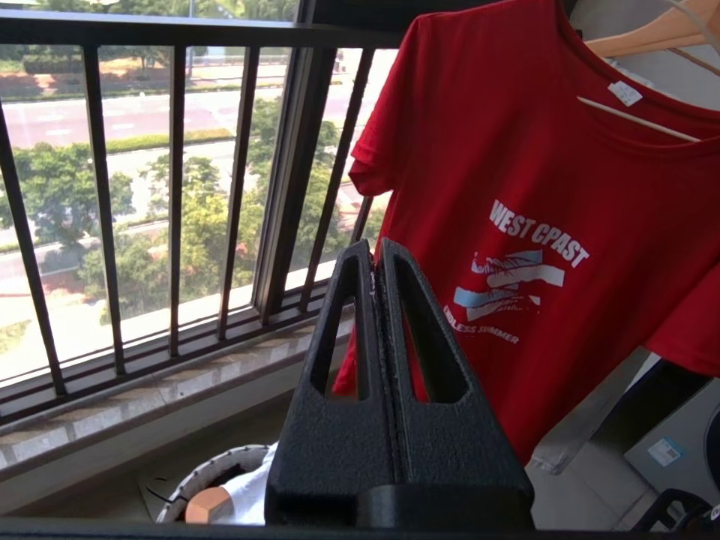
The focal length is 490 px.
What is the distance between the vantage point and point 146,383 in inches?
44.93

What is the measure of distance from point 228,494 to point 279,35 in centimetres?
80.9

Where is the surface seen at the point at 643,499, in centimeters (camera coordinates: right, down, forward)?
(87.3, 70.9, 153.4)

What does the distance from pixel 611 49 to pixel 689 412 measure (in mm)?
1242

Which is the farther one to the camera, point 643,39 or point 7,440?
point 7,440

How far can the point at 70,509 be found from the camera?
1.098 meters

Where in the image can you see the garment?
[569, 224]

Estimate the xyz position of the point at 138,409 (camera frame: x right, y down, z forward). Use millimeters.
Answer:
(-502, 321, 1094)

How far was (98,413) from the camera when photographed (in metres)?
1.061

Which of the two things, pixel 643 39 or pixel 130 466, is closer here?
pixel 643 39

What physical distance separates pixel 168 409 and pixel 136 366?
0.415 ft

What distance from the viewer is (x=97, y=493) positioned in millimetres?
1138

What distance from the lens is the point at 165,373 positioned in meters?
1.167

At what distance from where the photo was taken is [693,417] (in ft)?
4.654

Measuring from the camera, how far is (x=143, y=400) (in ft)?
3.652

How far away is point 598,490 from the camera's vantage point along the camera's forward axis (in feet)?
5.004

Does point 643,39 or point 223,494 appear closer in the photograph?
point 643,39

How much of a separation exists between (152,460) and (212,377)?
0.276 meters
